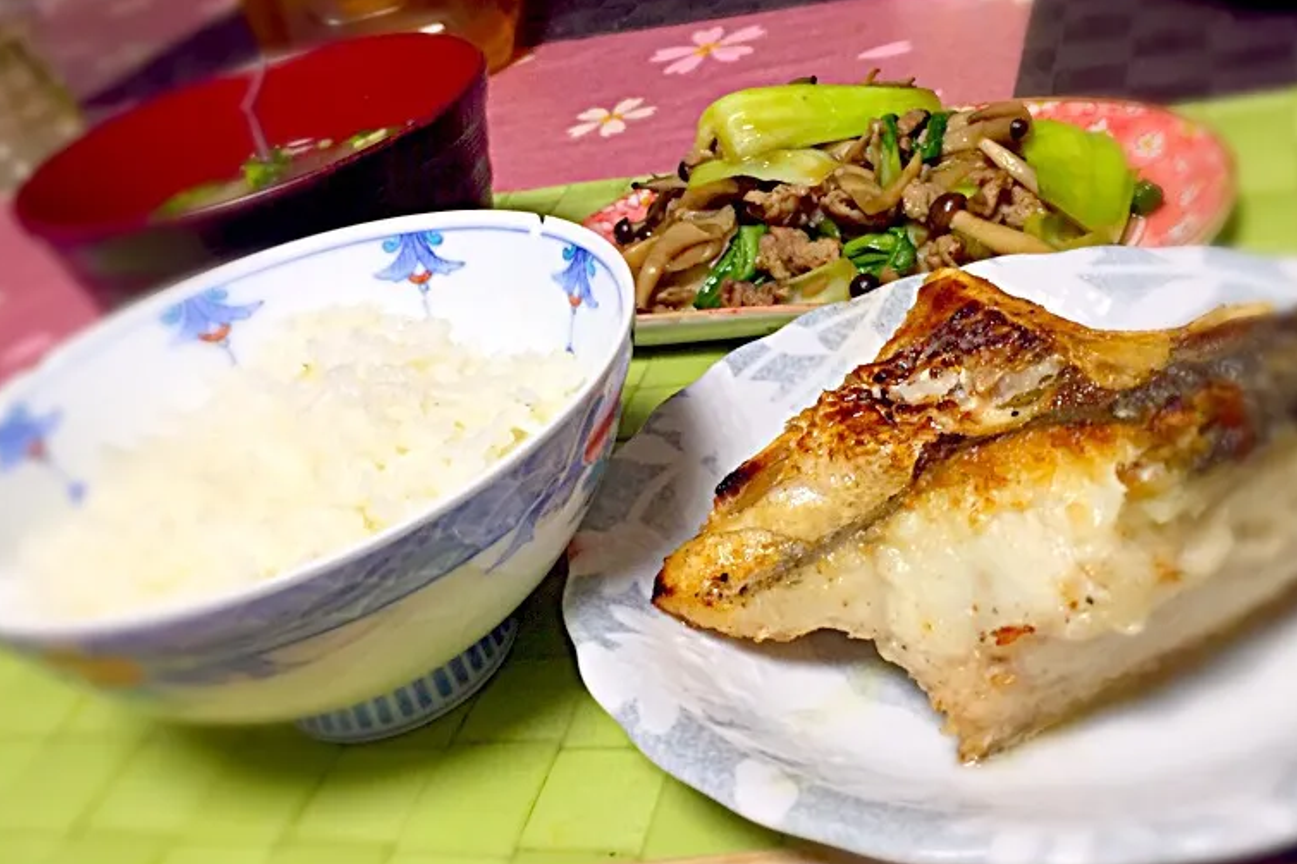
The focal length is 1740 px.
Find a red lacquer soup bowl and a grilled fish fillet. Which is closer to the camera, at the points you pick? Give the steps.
Red lacquer soup bowl: at (301, 195), depth ≈ 34.5 cm
Grilled fish fillet: at (1074, 493), depth ≈ 27.4 cm
Comparison: 27.4 < 34.5
Closer to the camera: grilled fish fillet
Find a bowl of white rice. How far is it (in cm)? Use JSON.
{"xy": [289, 475], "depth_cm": 30.8}
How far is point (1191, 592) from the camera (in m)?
0.269
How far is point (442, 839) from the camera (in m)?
0.310
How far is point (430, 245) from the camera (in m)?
0.360
